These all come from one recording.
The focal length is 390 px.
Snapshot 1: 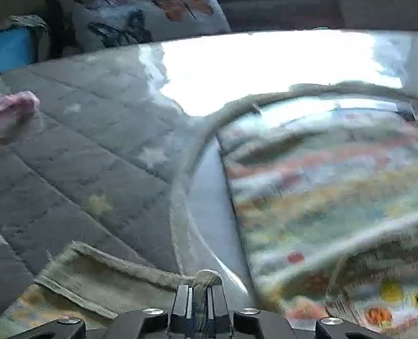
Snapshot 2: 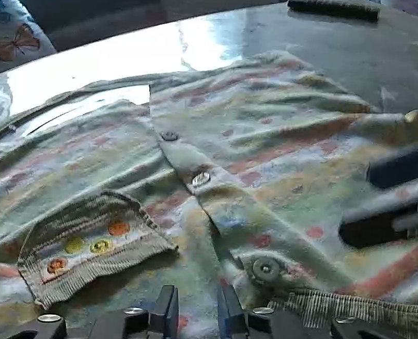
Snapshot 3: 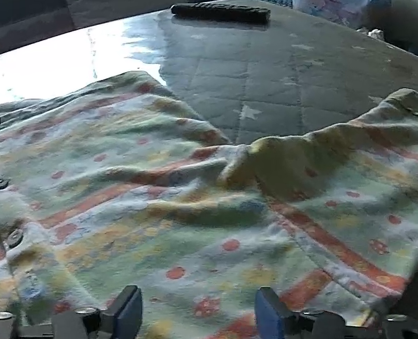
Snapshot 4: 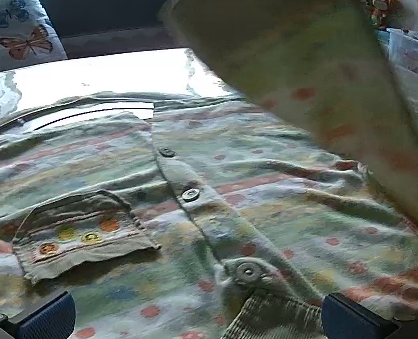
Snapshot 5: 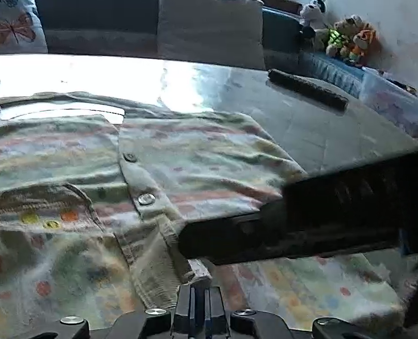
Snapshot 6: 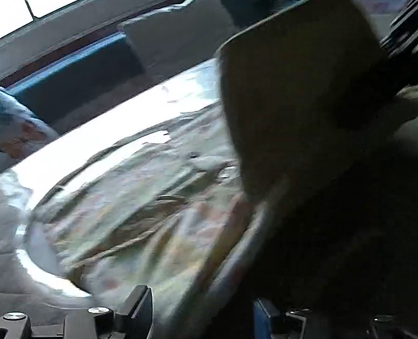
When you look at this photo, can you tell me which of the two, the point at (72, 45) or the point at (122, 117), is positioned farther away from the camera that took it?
the point at (72, 45)
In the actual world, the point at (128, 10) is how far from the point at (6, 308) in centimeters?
269.4 centimeters
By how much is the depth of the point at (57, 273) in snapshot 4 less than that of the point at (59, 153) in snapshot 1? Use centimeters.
10.9 centimeters
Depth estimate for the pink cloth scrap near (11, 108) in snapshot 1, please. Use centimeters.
36.7 centimeters
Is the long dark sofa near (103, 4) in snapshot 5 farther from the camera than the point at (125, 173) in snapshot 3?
yes
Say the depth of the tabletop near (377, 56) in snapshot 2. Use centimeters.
43.5 centimeters
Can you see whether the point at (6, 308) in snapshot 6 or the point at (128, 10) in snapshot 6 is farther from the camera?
the point at (128, 10) in snapshot 6
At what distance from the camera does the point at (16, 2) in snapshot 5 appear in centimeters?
141.4 centimeters
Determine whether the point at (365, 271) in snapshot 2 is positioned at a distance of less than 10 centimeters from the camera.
no
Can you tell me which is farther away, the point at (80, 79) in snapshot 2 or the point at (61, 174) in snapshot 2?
the point at (80, 79) in snapshot 2
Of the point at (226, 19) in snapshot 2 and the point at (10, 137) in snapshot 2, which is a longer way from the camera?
the point at (226, 19) in snapshot 2
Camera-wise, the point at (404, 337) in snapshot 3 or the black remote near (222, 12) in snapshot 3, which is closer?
the point at (404, 337) in snapshot 3
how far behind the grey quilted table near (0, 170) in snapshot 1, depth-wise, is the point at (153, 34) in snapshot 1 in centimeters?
112.0 centimeters
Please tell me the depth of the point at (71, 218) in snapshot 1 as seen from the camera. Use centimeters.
23.8 centimeters
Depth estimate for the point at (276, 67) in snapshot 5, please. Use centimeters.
222.1 centimeters
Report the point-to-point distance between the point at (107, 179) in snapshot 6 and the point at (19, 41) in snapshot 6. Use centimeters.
237.1 centimeters
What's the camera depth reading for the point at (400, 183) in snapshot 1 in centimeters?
24.0 centimeters
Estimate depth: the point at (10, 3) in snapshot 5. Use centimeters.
139.8 centimeters
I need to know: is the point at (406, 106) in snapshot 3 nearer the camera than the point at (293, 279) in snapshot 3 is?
no
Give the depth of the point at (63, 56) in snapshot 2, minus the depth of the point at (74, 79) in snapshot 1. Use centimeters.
9.0 centimeters
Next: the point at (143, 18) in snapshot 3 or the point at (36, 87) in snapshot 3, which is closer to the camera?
the point at (36, 87) in snapshot 3
